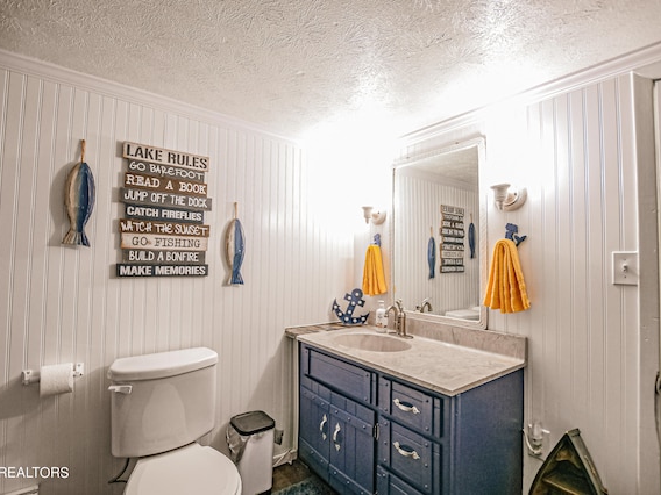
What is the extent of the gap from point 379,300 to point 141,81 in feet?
6.48

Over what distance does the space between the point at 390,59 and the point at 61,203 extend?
1.69 meters

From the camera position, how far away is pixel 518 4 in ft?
3.76

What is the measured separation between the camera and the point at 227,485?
1.36m

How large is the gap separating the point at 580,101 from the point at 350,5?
1.16 meters

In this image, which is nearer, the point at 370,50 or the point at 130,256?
the point at 370,50

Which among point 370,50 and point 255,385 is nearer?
point 370,50

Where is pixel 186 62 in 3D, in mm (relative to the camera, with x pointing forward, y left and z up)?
(1553, 653, 845)

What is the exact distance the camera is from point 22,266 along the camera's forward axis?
61.8 inches

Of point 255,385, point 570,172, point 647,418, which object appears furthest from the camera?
point 255,385

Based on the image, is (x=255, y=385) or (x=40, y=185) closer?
(x=40, y=185)

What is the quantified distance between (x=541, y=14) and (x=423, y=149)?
1074 millimetres

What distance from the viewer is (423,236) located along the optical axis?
7.23 feet

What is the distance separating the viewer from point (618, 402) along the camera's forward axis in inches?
54.6

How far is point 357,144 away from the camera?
257 cm

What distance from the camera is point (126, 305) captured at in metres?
1.80

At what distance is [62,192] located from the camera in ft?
5.44

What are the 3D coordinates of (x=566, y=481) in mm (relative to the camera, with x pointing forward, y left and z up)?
(1405, -995, -989)

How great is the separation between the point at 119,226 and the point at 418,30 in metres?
1.68

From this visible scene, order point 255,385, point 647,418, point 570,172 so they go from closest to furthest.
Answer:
point 647,418 < point 570,172 < point 255,385

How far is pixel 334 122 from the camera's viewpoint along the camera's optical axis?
85.9 inches

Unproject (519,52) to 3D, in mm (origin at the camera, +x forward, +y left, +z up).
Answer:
(1412, -800, 824)

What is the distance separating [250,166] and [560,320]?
1.94 meters
